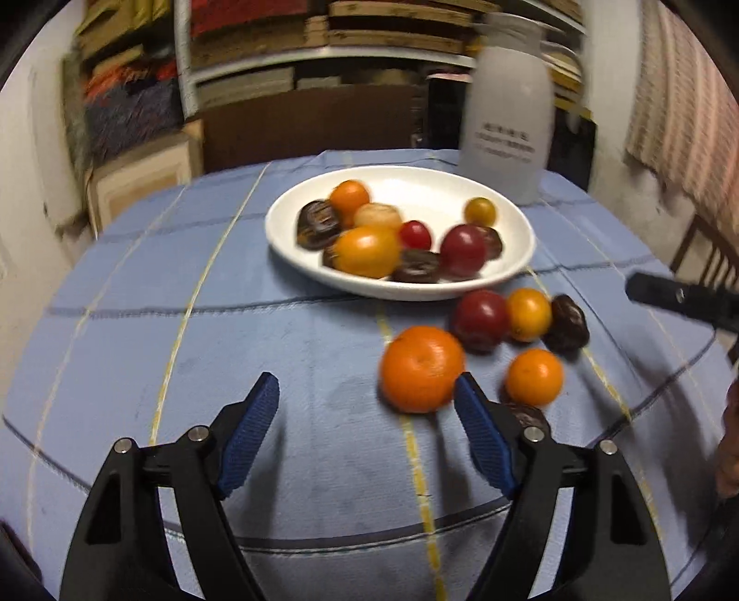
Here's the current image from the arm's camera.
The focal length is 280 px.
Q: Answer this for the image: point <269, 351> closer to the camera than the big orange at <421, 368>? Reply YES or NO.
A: NO
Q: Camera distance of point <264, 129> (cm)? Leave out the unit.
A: 88.0
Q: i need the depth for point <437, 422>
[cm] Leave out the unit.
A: 14.4
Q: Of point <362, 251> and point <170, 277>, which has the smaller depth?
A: point <362, 251>
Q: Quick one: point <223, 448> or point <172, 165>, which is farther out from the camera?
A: point <172, 165>
